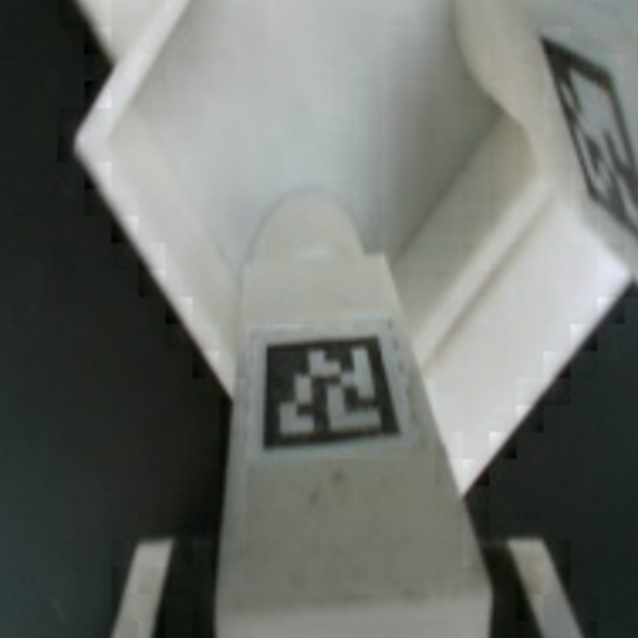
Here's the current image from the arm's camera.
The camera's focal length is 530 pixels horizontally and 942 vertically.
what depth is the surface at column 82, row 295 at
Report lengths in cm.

14.1 cm.

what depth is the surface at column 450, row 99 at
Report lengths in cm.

13.6 cm.

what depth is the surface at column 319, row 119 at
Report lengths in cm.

13.4 cm.

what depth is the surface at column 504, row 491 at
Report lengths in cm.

16.6 cm.

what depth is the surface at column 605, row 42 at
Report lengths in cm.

6.9 cm.

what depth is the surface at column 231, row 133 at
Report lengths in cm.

13.3 cm.

